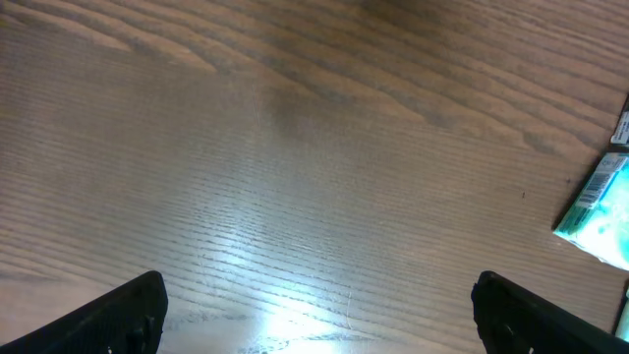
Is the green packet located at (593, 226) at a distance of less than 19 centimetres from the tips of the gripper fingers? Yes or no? no
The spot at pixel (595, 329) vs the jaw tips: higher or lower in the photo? lower
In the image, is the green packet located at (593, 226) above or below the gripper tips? above
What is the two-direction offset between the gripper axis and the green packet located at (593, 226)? 20.6 centimetres to the right; 6.4 centimetres down
